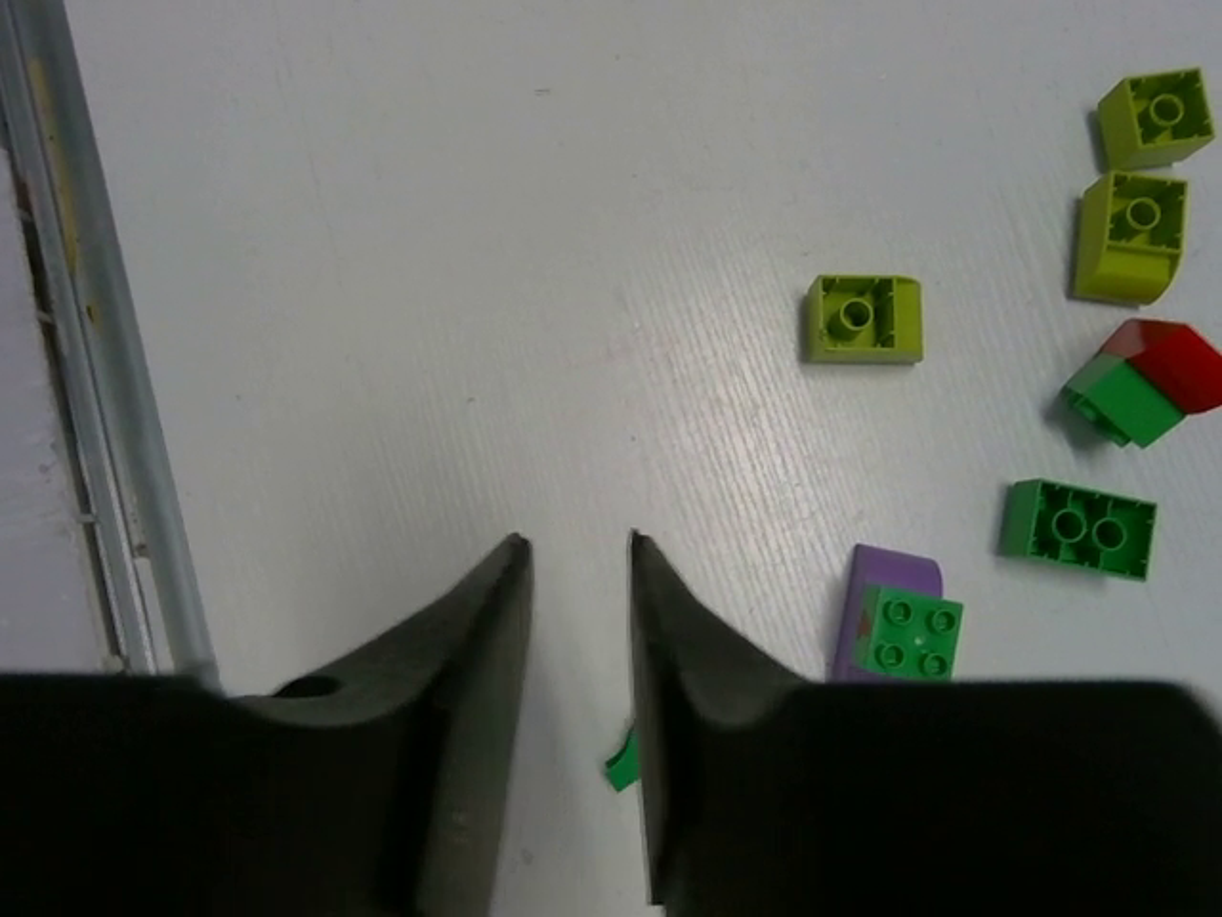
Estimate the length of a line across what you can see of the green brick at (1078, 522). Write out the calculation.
Real span ≈ 3.1 cm
Endpoints: (1071, 565), (1085, 490)
Span in pixels = √((1085 − 1071)² + (565 − 490)²) = 76 px
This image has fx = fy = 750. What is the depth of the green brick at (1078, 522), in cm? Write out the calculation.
Distance = focal length × real span / span in pixels = 750 × 3.1 / 76 = 30.6 cm
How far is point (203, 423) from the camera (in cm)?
32.6
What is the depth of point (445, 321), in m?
0.33
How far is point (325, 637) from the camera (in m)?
0.31
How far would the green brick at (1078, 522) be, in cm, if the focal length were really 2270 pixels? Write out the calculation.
Distance = focal length × real span / span in pixels = 2270 × 3.1 / 76 = 92.6 cm
